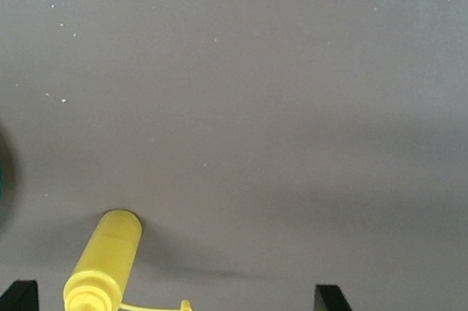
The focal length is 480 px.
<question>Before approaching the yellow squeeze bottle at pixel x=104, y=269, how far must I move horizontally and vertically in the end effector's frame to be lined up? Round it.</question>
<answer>It's 8 centimeters left and 9 centimeters down.</answer>
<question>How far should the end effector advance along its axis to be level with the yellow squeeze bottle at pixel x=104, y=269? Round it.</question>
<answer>That'd be 23 centimeters.</answer>
